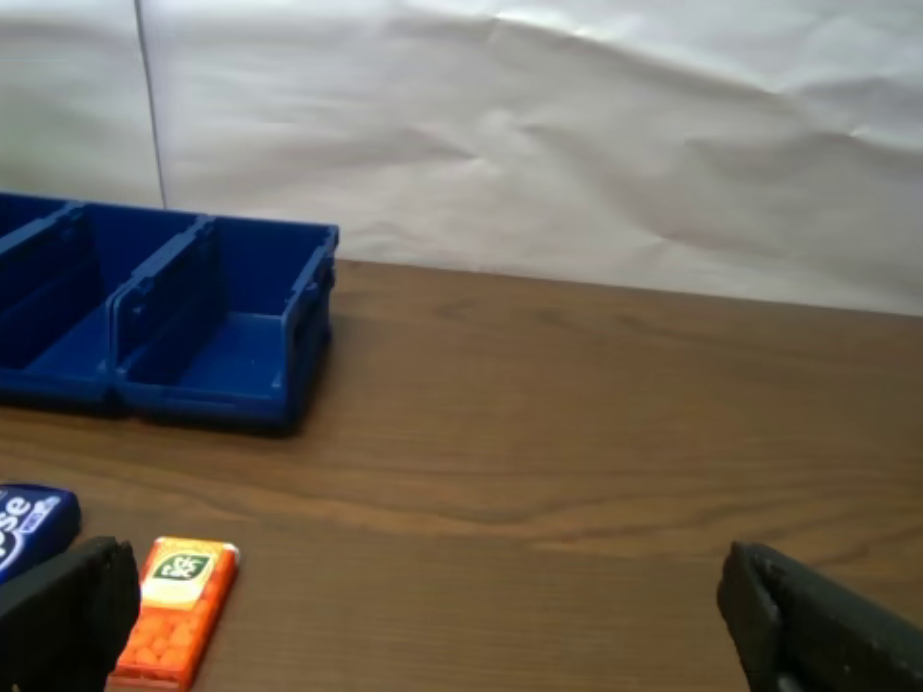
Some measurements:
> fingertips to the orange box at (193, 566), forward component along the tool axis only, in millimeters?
About 121 mm, forward only.
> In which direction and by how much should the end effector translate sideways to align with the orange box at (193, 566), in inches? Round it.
Close to 4 in left.
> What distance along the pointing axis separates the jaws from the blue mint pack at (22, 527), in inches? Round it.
5 in or so.
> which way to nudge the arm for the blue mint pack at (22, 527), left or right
Looks like left.
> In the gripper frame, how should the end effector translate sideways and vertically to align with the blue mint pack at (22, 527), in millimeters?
It's 183 mm left and 123 mm down.
